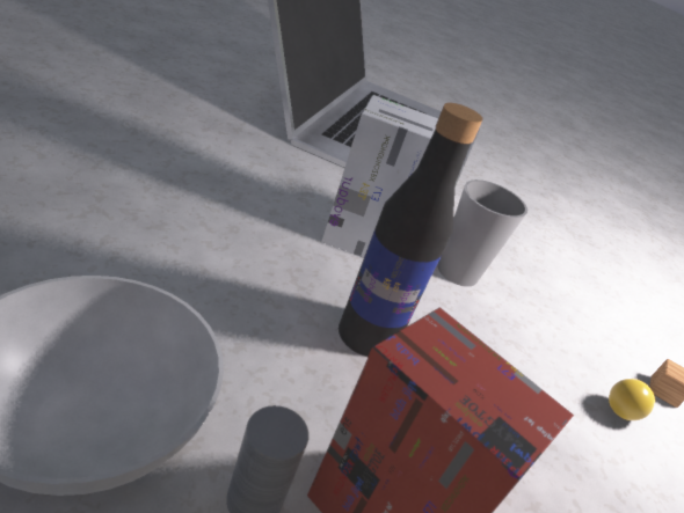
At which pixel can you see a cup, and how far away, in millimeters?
(480,231), 590 millimeters

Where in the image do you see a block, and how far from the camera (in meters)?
(672, 382), 0.563 meters

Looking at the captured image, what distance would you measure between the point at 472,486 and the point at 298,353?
0.783 ft

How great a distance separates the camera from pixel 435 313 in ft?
1.101

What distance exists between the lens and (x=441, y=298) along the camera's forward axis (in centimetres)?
61.2

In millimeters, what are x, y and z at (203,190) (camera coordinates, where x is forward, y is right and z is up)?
(652, -161, 77)

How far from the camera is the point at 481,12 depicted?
7.050 feet

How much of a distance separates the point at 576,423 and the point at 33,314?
1.530ft

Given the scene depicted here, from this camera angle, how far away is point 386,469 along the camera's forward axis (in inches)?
12.55

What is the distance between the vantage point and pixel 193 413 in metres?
0.378

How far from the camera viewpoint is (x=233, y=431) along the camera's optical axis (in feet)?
1.349

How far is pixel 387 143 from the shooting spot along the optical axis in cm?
55.3

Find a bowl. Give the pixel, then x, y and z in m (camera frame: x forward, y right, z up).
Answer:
[91, 382], at (0.407, -0.182, -0.092)

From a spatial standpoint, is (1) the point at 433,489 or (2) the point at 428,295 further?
(2) the point at 428,295

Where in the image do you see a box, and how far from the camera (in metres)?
[433, 437], 0.286 metres

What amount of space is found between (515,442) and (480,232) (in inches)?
13.60

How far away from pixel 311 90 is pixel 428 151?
0.473m

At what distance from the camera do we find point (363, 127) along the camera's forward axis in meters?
0.550

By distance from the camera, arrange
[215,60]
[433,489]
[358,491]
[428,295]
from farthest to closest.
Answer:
[215,60]
[428,295]
[358,491]
[433,489]

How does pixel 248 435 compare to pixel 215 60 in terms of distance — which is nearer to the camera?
pixel 248 435

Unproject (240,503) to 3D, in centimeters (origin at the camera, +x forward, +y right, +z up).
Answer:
(34.8, -6.3, -15.4)
